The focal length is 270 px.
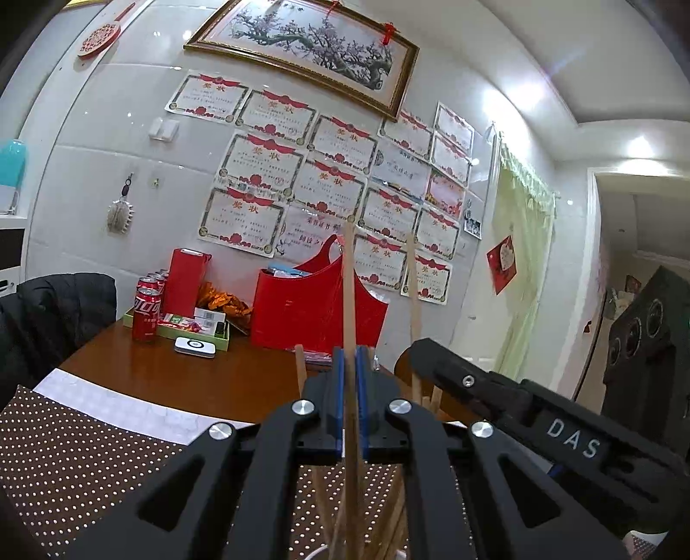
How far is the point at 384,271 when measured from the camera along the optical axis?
1078 millimetres

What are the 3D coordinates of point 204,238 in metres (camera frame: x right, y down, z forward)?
(-0.474, -0.167, 0.784)

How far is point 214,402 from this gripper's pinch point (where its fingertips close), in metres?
0.372

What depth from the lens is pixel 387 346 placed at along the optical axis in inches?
45.23

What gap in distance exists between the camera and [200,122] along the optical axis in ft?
2.268

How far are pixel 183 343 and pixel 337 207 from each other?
69.8 centimetres

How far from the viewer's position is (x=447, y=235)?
1.194 metres

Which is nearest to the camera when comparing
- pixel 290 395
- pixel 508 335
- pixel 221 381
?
pixel 221 381

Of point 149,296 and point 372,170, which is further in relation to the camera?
point 372,170

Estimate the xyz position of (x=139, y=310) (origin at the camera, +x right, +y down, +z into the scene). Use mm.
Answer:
(-450, 49, 447)

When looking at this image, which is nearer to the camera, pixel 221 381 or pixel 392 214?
pixel 221 381

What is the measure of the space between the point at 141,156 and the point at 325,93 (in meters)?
0.736

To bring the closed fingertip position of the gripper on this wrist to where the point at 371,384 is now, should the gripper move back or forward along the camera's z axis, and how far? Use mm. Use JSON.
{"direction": "back", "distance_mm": 34}

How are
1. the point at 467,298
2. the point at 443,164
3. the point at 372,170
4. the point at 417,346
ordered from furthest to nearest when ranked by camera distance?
the point at 467,298 → the point at 443,164 → the point at 372,170 → the point at 417,346

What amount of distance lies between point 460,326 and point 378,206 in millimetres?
786

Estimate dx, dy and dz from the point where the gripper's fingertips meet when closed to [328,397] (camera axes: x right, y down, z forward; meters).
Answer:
(-0.006, 0.003, -0.043)

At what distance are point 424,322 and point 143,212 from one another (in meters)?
1.253

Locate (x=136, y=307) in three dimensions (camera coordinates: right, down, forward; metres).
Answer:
(-0.463, 0.041, 0.447)

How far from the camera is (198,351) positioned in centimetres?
51.6

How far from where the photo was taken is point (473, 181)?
3.998ft

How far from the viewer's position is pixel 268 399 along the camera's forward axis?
0.460 m

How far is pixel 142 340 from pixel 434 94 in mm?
1544

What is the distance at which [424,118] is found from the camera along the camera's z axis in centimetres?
103.9

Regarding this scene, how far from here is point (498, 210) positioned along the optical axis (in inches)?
55.21

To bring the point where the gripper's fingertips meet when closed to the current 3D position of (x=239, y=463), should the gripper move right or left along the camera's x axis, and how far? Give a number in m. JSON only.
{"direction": "left", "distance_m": 0.032}

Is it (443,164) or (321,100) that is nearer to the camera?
(321,100)

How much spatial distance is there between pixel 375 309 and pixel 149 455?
73.5 centimetres
